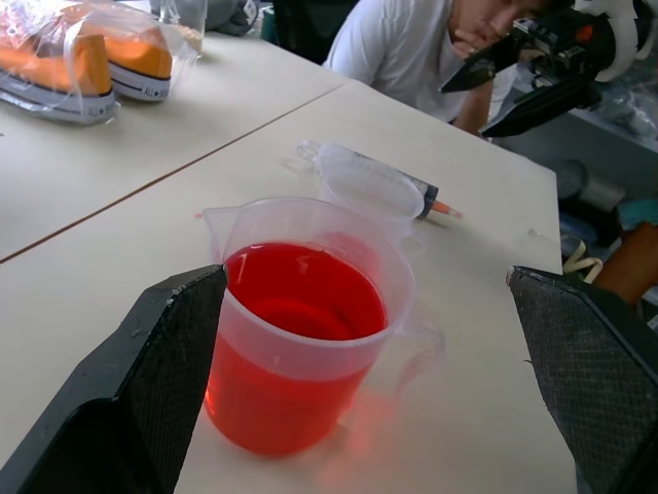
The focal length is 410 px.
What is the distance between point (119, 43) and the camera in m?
0.402

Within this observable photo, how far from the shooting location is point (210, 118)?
0.458 meters

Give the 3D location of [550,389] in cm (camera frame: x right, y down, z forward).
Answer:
(4.4, 2.8, 8.1)

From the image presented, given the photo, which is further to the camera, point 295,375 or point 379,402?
point 379,402

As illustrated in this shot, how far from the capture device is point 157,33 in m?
0.412

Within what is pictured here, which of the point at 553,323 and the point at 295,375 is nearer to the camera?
the point at 553,323

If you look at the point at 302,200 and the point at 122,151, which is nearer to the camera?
the point at 302,200

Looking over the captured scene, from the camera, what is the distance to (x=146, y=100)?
44.7 centimetres

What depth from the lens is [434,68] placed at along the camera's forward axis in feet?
2.994

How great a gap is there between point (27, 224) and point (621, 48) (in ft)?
1.457

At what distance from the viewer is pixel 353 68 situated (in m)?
0.913

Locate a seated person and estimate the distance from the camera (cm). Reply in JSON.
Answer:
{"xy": [412, 47], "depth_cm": 88.2}

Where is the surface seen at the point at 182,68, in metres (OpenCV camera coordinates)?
(-0.168, -0.206, 0.458)

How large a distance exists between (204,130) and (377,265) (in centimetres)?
30.5

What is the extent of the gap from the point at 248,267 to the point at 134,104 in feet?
1.090

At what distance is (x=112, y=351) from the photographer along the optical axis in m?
0.062

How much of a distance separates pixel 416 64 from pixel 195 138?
657 millimetres

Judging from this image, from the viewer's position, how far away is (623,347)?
0.063 meters
